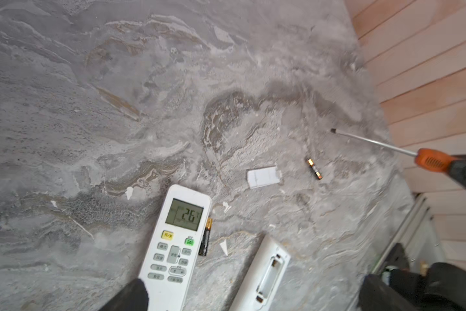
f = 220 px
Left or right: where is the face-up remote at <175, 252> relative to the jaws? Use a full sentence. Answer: The face-up remote at <175, 252> lies to the gripper's left.
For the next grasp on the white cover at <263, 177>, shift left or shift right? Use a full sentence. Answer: Measured against the claw, the white cover at <263, 177> lies right.
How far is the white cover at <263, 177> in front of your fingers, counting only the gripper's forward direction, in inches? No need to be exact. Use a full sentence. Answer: Along where the gripper points, the separation between its tips and the white cover at <263, 177> is 9 in.
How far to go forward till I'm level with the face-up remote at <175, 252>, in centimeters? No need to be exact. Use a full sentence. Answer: For the fingertips to be even with the face-up remote at <175, 252>, the arm must advance 11 cm.
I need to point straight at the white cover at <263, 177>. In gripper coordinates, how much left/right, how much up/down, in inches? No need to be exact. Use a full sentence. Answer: Aligning the claw with the white cover at <263, 177> in the tool frame takes 1 in to the right and 3 in down.
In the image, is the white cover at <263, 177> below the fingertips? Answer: No.
